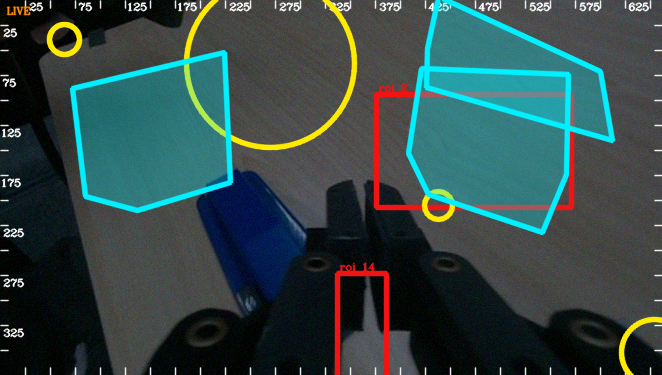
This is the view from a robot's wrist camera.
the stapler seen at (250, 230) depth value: 16.3 cm
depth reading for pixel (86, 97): 35.8 cm
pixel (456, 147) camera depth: 25.4 cm
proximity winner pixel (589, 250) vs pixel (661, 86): pixel (589, 250)
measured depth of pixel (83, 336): 25.4 cm
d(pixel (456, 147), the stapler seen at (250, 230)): 16.9 cm
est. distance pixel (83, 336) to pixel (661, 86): 49.0 cm
